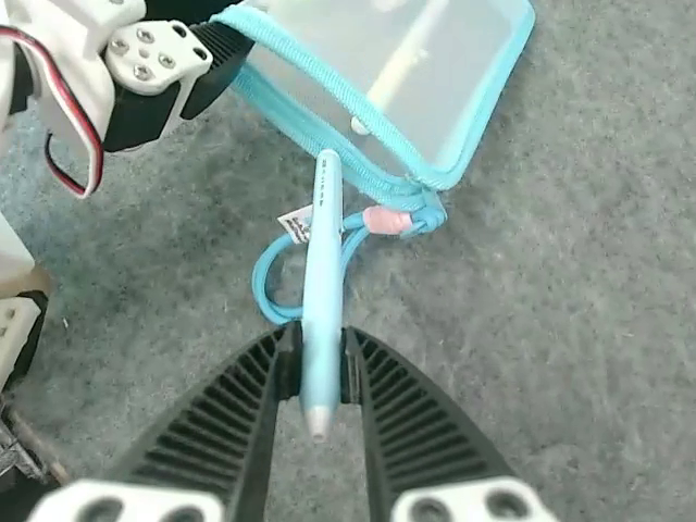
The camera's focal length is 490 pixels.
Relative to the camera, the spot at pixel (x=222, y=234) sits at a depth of 0.285 metres.
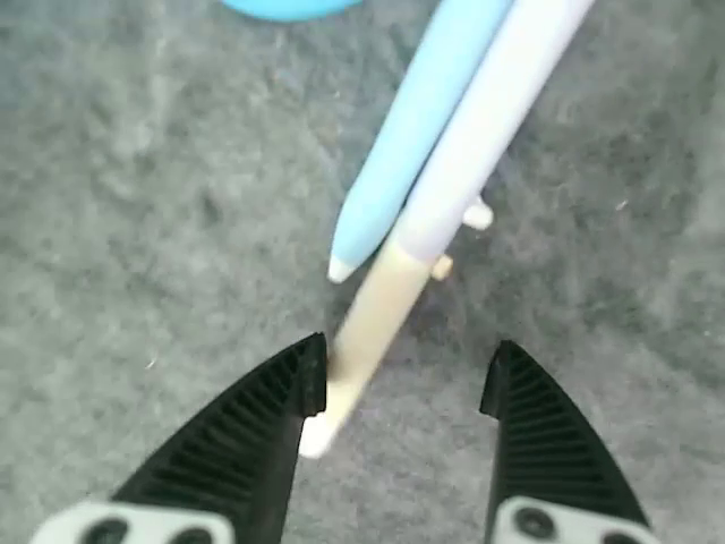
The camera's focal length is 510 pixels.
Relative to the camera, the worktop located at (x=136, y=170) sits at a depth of 0.108 metres.
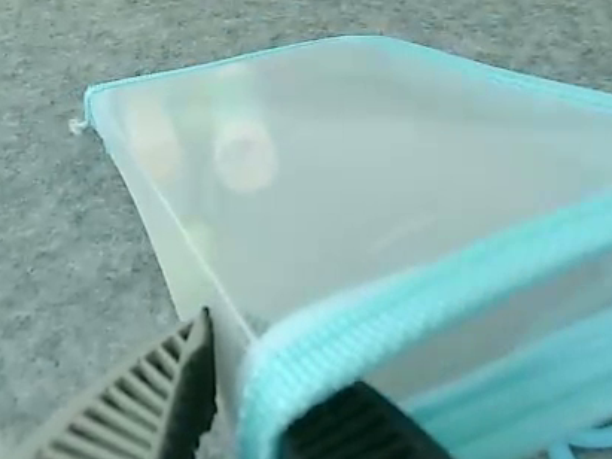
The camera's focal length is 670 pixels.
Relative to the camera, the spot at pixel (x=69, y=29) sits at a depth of 0.324 metres.
